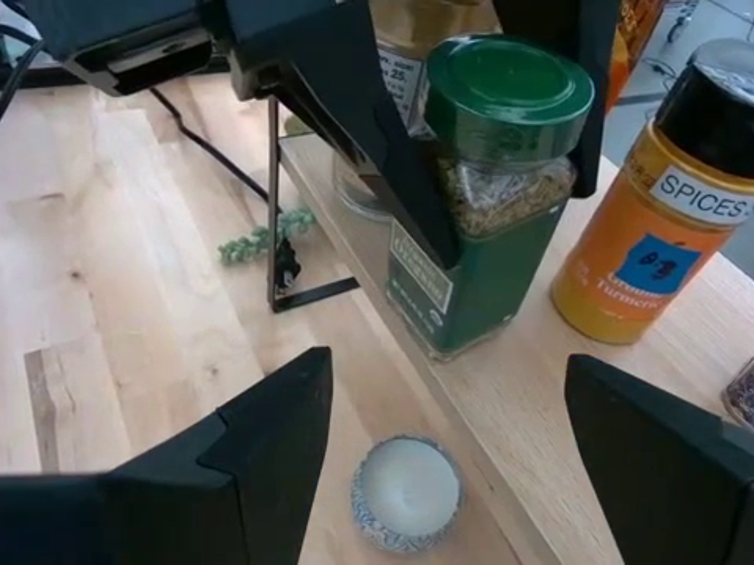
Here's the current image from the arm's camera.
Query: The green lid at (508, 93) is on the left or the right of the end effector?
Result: right
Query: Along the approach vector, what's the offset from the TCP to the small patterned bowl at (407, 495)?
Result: 12.3 centimetres
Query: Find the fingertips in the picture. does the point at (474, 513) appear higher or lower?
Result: lower
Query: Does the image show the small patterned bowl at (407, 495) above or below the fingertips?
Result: below
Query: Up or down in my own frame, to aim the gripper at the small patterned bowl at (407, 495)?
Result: down
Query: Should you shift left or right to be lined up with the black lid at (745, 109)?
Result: right
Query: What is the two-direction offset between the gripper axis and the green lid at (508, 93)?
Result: right 1.6 centimetres and up 5.6 centimetres
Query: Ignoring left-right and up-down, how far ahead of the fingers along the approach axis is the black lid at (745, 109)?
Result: 5.9 centimetres
